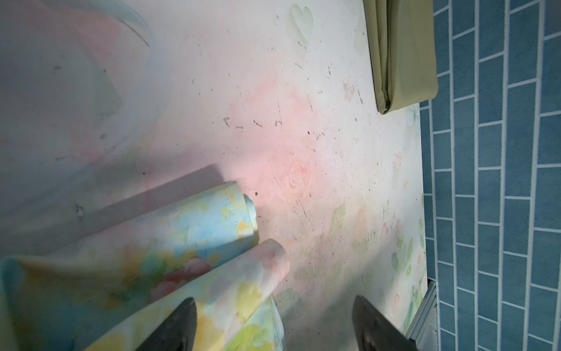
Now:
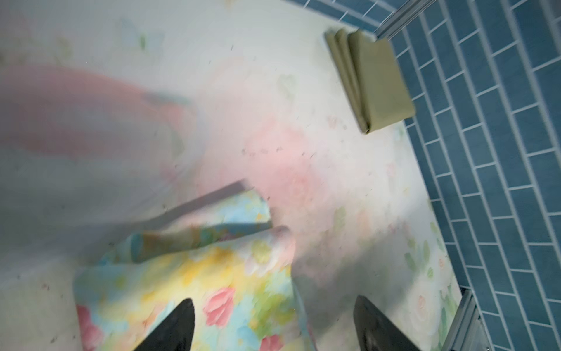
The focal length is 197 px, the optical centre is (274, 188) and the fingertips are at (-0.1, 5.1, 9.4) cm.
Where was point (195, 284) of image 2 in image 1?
out of view
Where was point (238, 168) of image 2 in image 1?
[215, 147]
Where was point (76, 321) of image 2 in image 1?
out of view
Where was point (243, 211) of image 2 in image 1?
[218, 219]
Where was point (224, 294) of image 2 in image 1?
out of view
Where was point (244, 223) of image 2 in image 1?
[220, 239]
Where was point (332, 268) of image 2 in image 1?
[321, 278]
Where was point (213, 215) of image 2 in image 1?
[167, 229]
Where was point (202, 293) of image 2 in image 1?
out of view
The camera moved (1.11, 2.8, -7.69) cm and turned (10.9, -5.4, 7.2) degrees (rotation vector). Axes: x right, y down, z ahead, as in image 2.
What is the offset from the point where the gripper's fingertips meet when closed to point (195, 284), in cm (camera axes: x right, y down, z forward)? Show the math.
Same point in image 1: out of view, so can't triangulate
Depth: about 15.3 cm
Right of the camera: about -6.1 cm
Down from the camera: about 6.9 cm
From the fingertips = (right, down, depth) - fingertips = (-6.1, 6.9, 15.3) - (-0.1, 5.1, 9.4) = (-6.0, 1.8, 5.9) cm
Between the fingers? no
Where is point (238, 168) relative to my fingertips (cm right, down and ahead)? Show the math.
Same point in image 1: (215, 147)
Lens distortion: small
Corrected for the turn = (215, 147) rotated by (-10.9, 5.4, -7.2) degrees = (233, 192)
Disparity in y = 192 - 168 = 24 px
Pixels from centre = 192 - 188 = 4 px
Depth = (focal length * move down - pixels from centre * move ahead) / disparity = (197 * 2.8 - 4 * (-7.69)) / 24 = (551.6 - (-30.76)) / 24 = 582.36 / 24 = 24.3 cm
Right of the camera: about -4.4 cm
Down from the camera: about -2.3 cm
From the fingertips = (right, down, depth) - fingertips = (-4.4, -2.3, 24.3) - (-0.1, 5.1, 9.4) = (-4.3, -7.4, 14.9) cm
Between the fingers? no
